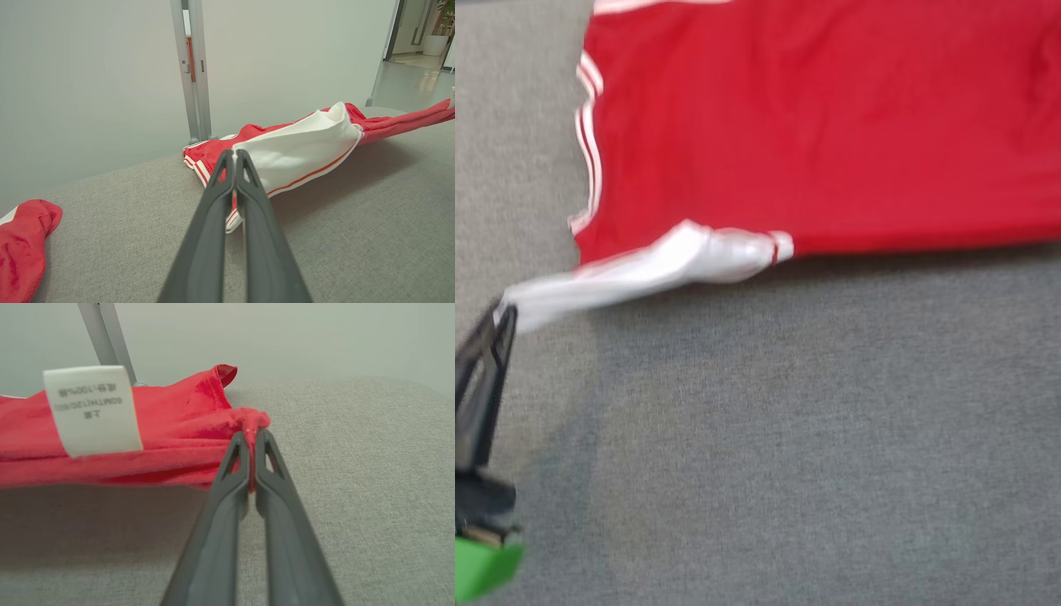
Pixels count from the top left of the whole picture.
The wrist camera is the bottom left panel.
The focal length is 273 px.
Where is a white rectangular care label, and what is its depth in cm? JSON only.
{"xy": [91, 409], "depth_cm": 9.3}
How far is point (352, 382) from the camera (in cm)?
39.1
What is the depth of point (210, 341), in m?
0.636
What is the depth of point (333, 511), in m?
0.200
